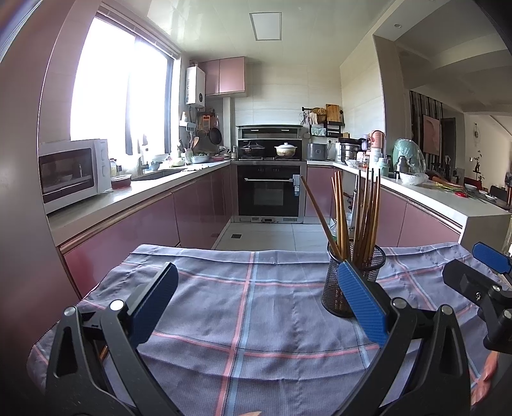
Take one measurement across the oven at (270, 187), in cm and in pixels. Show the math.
True size ≈ 79.0 cm
Edge pixels: (269, 222), (271, 161)
Size in pixels = √((271 - 269)² + (222 - 161)²) = 61 px
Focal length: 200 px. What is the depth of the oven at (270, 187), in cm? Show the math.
Distance from the camera = focal length × true size / size in pixels = 200 × 79.0 / 61 = 259.0 cm
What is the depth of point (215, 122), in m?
2.75
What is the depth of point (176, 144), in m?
2.14
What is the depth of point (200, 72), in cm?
215.8
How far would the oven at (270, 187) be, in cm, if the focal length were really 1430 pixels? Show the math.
Distance from the camera = focal length × true size / size in pixels = 1430 × 79.0 / 61 = 1852.0 cm
